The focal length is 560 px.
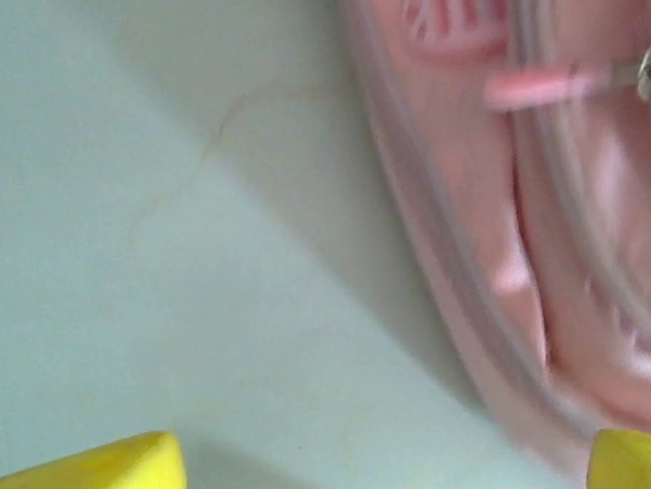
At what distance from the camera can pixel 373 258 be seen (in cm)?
21.4

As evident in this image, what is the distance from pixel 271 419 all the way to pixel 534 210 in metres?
0.117

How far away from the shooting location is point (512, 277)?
0.166 m

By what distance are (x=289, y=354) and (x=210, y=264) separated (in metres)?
0.043

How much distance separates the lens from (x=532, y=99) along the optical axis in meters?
0.154

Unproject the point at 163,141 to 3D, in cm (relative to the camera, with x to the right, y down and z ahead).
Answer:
(-5.7, -3.6, 20.3)

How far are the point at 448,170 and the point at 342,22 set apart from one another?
0.083 metres

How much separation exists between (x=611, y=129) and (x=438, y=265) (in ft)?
0.233

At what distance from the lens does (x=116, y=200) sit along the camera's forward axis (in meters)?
0.199

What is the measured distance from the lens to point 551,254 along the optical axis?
6.44 inches

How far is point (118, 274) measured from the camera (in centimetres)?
19.7

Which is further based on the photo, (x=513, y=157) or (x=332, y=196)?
(x=332, y=196)

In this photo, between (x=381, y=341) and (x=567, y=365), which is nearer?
(x=567, y=365)

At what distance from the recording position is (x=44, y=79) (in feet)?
0.648

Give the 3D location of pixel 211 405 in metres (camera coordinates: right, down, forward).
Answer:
(-0.040, 0.056, 0.200)

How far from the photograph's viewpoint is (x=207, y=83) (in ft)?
0.680

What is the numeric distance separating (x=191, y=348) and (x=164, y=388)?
0.053 feet

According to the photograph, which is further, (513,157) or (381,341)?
(381,341)

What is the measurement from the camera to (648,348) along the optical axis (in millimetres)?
158

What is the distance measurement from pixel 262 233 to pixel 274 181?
19mm

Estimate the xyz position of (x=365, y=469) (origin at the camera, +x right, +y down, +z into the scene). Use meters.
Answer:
(0.015, 0.084, 0.208)
